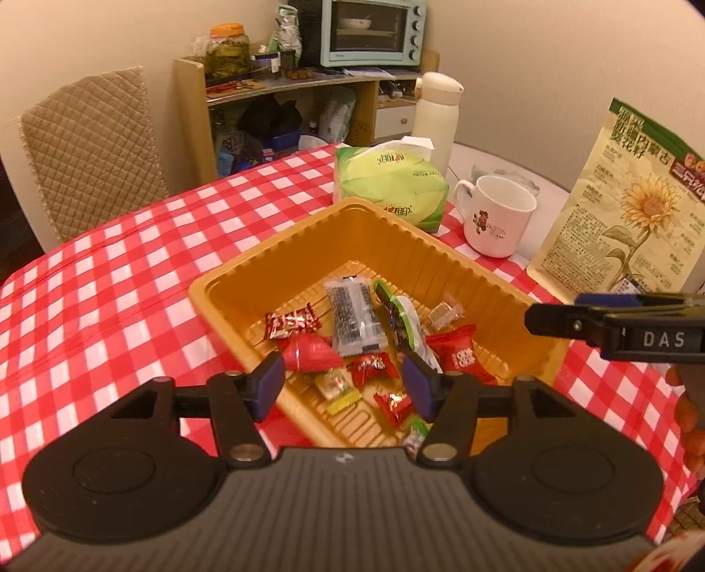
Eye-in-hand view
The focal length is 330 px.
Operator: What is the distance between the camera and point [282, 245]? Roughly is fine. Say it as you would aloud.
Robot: twelve inches
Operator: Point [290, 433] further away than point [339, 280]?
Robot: no
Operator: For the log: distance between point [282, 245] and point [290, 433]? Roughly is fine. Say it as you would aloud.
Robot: seven inches
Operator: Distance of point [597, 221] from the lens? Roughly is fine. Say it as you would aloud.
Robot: twelve inches
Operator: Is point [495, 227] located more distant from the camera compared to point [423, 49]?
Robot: no
